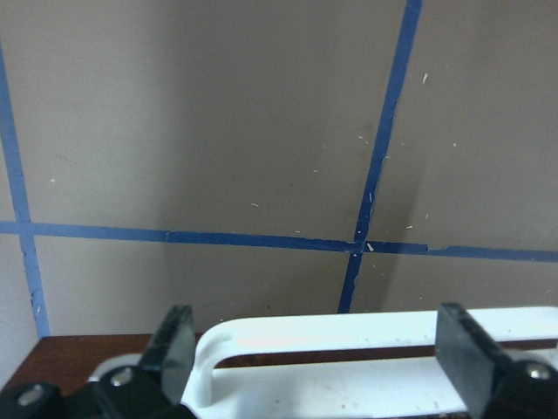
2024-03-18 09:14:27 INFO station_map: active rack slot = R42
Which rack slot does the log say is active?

R42

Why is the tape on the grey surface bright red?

It isn't red; the tape is blue.

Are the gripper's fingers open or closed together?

The fingers are open, with a wide gap between them.

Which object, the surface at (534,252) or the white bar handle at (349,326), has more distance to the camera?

surface at (534,252)

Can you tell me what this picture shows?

A dark two-fingered gripper is near a white piece with a rounded corner, in front of a grey surface crossed by strips of blue tape.

